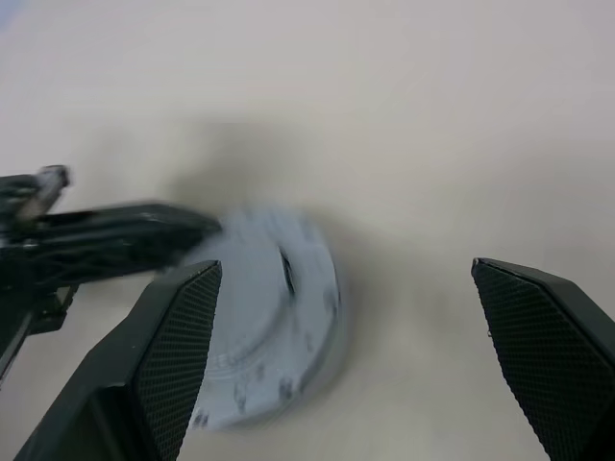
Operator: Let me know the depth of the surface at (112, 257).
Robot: 151 millimeters, roughly.
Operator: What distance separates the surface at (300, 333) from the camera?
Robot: Depth: 132 millimeters.
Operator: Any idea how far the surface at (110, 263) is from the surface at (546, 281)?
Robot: Roughly 148 millimeters.
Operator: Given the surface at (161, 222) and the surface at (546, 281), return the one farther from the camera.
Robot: I'd go with the surface at (161, 222).
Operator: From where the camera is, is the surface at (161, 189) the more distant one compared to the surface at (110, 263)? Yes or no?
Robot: Yes.
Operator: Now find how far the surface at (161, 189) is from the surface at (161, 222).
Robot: About 87 millimeters, straight-line.
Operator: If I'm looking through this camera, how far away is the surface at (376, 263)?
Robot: Its depth is about 156 millimeters.
